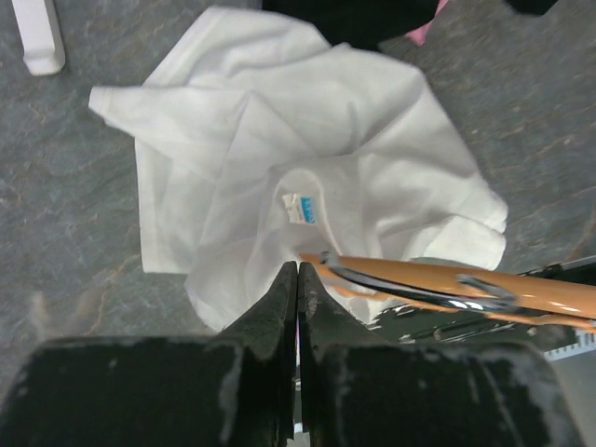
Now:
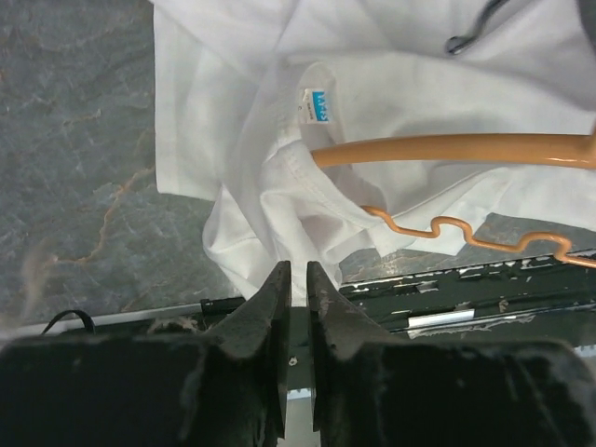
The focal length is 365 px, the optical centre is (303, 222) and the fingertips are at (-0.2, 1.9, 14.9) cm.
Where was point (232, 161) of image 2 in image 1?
[199, 243]
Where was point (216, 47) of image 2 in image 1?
[182, 161]
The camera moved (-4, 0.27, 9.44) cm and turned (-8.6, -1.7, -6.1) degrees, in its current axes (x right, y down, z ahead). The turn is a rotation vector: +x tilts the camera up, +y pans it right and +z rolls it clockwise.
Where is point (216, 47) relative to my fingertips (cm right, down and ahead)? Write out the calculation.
In image 1: (182, 161)
Lens distortion: small
With the camera's turn undone = (182, 161) rotated by (8.6, 1.7, 6.1) degrees = (200, 91)
Shift in y = 91 - 47 = 44 px
Pixels from centre = 91 - 222 = -131 px
Depth = (focal length * move down - pixels from centre * move ahead) / shift = (365 * 0.27 - (-131) * 9.44) / 44 = (98.55 - (-1236.64)) / 44 = 1335.19 / 44 = 30.3 cm
Right of the camera: about -7.4 cm
Down from the camera: about -14.7 cm
Offset = (right, down, depth) - fingertips = (-7.4, -14.7, 30.3) - (-0.2, 1.9, 14.9) = (-7.2, -16.6, 15.4) cm
Between the fingers? no
